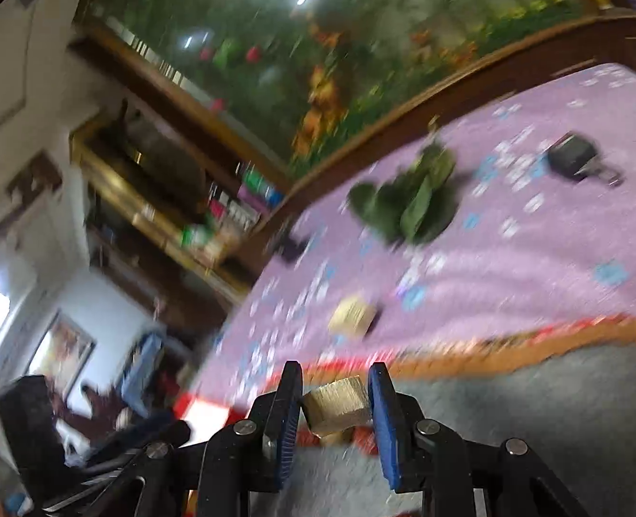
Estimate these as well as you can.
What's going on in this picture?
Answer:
A black two-fingered gripper grasps a small tan block in front of a purple cloth with green leaves, another pale block and a dark key-like object on it, with a tilted room in the background.
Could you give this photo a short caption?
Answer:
A black robotic gripper holds a small tan block beside a purple patterned cloth.
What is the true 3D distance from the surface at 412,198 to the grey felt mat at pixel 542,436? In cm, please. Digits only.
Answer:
27.9
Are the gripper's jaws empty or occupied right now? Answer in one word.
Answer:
Occupied
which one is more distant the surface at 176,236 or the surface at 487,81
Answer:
surface at 176,236
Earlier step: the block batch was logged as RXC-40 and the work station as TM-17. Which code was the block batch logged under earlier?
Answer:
RXC-40
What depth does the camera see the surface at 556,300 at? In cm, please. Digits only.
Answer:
14.7
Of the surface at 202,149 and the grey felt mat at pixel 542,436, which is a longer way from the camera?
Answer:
surface at 202,149
